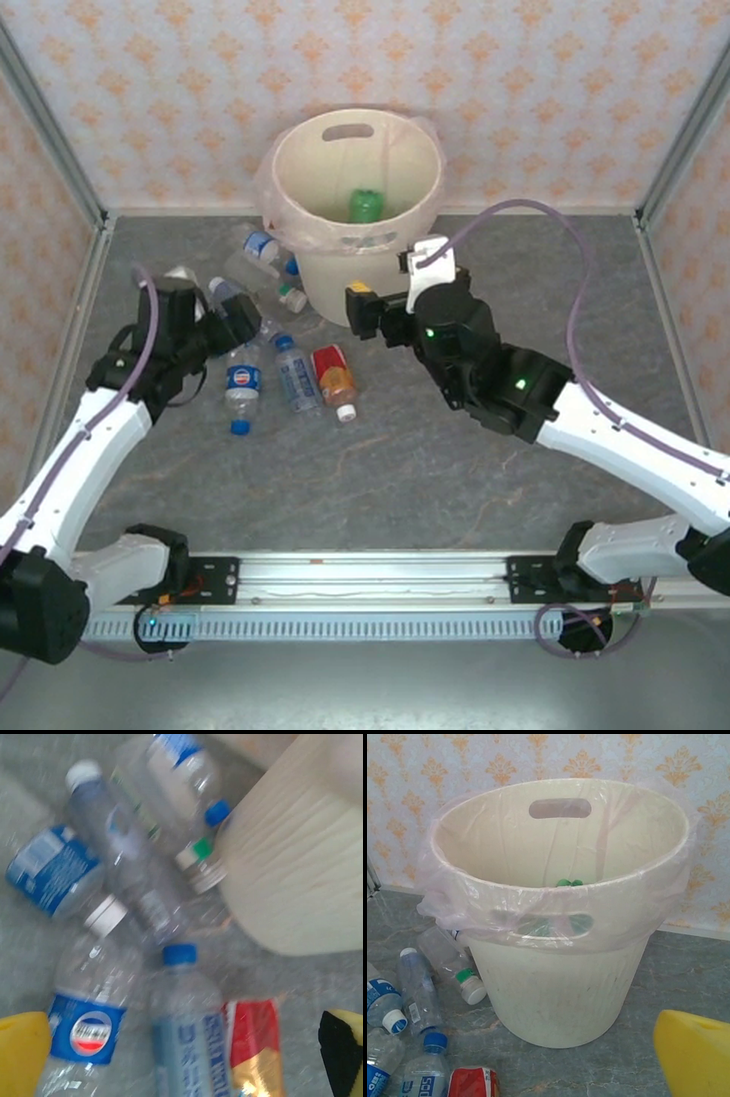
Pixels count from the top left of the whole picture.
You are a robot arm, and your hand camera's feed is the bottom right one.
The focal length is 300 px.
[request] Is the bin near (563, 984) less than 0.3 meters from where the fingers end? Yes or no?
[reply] Yes.
